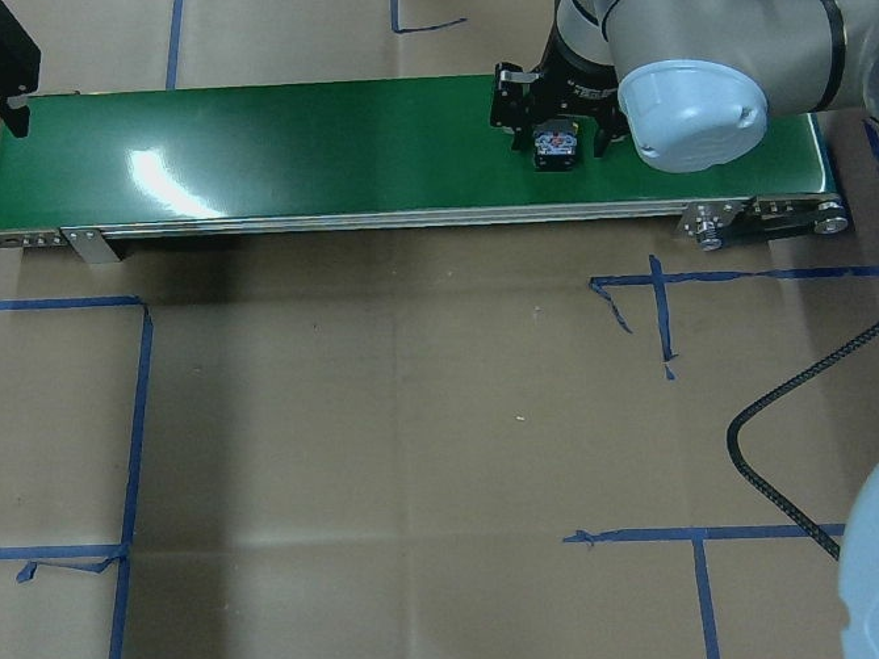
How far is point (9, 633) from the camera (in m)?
0.77
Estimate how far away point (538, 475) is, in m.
0.80
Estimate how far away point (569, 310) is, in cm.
86.9
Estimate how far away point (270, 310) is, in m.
0.88
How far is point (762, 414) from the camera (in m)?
0.81
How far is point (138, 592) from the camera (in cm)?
78.1
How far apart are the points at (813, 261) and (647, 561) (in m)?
0.33
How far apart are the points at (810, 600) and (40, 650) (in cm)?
63.7
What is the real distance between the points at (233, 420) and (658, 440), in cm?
38.2
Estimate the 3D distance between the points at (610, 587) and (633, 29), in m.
0.46
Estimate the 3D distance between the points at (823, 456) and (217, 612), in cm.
53.9
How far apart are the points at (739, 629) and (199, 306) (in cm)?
55.5
